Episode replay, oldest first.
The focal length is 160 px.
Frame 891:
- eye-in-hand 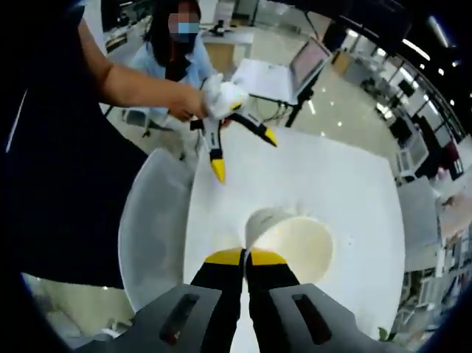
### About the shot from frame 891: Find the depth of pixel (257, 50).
303.2 centimetres

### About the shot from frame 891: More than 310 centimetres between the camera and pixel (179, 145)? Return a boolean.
false

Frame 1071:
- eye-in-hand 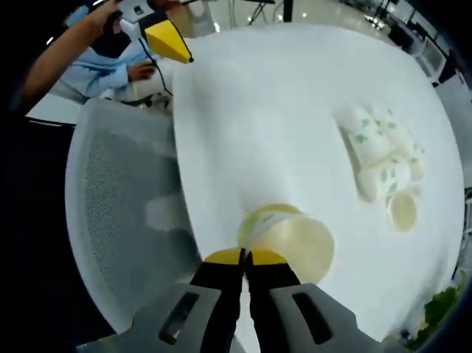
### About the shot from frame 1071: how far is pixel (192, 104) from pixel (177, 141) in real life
7.7 centimetres

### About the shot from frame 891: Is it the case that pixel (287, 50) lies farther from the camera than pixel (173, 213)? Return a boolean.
true

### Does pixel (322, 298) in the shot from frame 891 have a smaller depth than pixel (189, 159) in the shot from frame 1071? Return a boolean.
true

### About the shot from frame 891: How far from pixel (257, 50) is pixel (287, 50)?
120.6 centimetres

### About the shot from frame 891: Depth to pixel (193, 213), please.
44.5 centimetres

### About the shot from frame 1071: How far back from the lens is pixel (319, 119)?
22.8 centimetres

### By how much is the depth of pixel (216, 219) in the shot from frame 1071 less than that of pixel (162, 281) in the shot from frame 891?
14.9 centimetres

